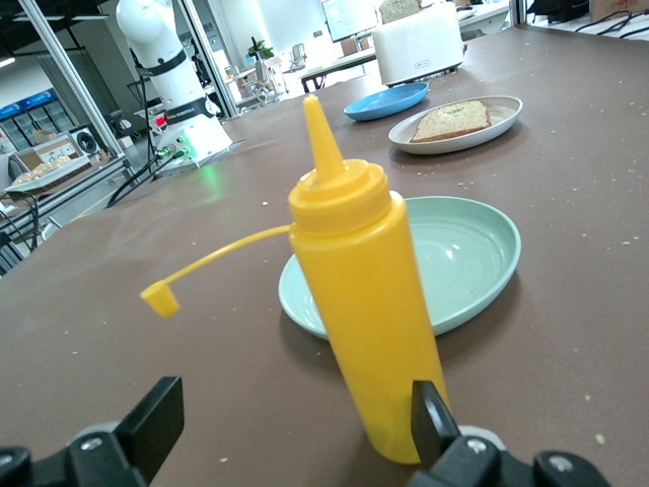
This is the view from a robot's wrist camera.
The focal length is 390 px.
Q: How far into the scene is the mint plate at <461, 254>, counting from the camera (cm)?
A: About 33.2 cm
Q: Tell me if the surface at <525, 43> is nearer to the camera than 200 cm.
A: Yes
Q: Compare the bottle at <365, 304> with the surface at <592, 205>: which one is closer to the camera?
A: The bottle at <365, 304>
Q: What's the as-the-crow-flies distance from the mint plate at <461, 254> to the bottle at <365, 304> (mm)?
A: About 210 mm
